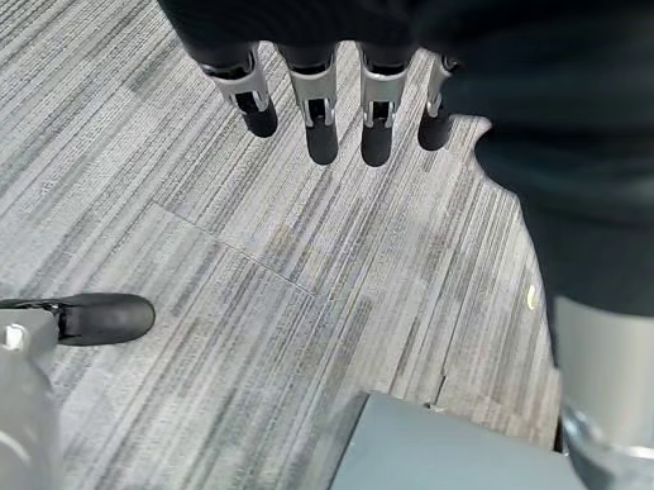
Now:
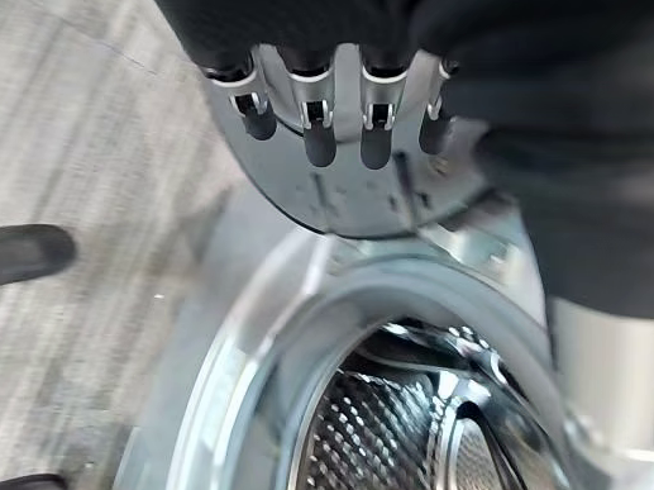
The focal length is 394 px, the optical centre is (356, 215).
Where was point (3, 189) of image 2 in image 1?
[176, 426]
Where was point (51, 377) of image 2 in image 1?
out of view
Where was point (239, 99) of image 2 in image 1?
on the gripper
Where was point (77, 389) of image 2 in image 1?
out of view
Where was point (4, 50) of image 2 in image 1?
[199, 302]
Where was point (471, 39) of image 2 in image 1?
on the gripper
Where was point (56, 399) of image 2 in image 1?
out of view
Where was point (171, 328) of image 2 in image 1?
out of view
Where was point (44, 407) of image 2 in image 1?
out of view
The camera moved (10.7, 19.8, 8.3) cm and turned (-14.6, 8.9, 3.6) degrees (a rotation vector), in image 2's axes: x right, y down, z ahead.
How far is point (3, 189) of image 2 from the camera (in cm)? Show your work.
Match in image 1: (176, 426)
Lens distortion: small
Without the rotation = (176, 426) rotated by (14.6, -8.9, -3.6) degrees = (130, 333)
Shift in y = 333 - 189 = 144 px
Pixels from centre = 333 - 215 = 118 px
Depth = (focal length * move down - pixels from centre * move ahead) / shift = (394 * 19.8 - 118 * 8.3) / 144 = (7801.2 - 979.4) / 144 = 6821.8 / 144 = 47.4 cm
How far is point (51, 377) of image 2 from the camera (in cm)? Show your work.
Match in image 1: out of view, so can't triangulate
Estimated depth ~ 50.0 cm
